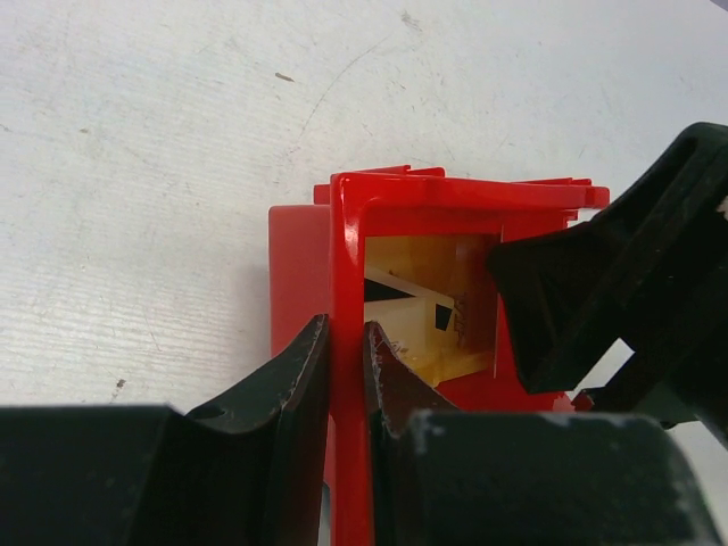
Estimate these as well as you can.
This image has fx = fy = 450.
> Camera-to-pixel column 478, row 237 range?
The camera is 25.8 centimetres from pixel column 478, row 237.
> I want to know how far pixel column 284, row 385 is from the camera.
Somewhere near 9.0 centimetres.
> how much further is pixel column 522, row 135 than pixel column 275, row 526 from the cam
Something like 29.9 centimetres.
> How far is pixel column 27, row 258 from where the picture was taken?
It's about 20.9 centimetres away.
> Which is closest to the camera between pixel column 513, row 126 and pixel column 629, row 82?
Looks like pixel column 513, row 126.
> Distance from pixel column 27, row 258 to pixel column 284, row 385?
About 18.8 centimetres.
